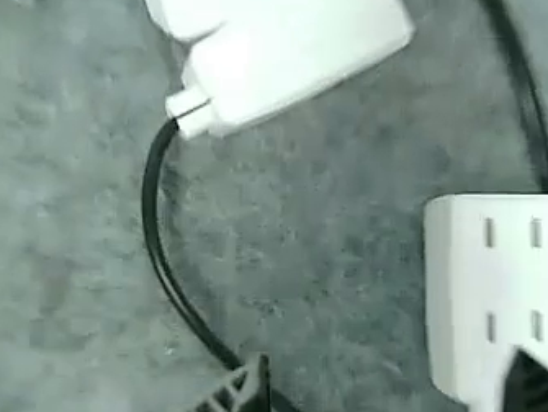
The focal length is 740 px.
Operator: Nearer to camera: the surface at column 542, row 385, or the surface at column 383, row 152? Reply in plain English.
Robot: Closer: the surface at column 542, row 385
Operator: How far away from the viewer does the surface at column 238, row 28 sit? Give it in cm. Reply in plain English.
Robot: Depth: 16.8 cm.
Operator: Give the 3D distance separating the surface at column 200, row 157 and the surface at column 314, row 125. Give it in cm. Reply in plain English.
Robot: approx 3.0 cm
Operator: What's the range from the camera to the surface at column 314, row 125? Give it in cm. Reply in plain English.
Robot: The camera is 19.0 cm from the surface at column 314, row 125.
